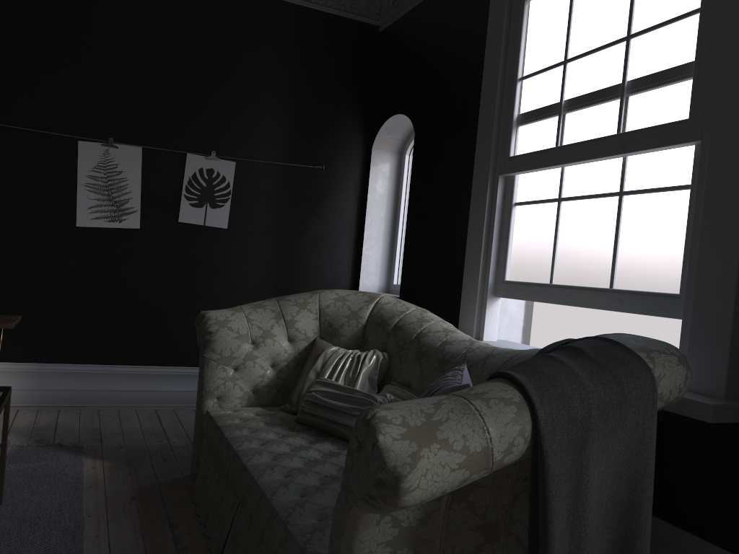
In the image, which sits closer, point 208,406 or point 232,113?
point 208,406

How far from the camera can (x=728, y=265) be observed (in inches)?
93.0

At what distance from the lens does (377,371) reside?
11.3 feet

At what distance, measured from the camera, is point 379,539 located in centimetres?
155

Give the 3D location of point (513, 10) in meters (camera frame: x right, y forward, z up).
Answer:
(0.85, 3.78, 1.65)

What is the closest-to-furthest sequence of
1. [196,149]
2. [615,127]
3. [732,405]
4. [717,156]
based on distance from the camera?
[732,405], [717,156], [615,127], [196,149]

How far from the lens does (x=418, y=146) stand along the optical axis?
500 centimetres

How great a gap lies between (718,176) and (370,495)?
73.9 inches

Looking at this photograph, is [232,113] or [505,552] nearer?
[505,552]

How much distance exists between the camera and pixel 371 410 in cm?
146

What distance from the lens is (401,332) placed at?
3541 mm

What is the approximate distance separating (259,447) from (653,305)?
182cm

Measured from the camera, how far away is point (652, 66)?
2832 millimetres

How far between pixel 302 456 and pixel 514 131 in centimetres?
223

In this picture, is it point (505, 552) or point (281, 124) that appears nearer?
point (505, 552)

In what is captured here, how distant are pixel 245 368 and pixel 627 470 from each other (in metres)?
2.45

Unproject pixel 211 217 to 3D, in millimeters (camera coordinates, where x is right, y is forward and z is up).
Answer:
(-1321, 5361, 606)

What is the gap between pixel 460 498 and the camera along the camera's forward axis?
5.31 feet

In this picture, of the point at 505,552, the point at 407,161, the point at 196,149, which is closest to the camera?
the point at 505,552

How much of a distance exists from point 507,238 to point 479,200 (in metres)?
0.32

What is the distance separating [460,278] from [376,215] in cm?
179

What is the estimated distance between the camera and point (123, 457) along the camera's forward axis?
153 inches

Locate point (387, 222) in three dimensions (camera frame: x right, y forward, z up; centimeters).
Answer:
(17, 594, 62)
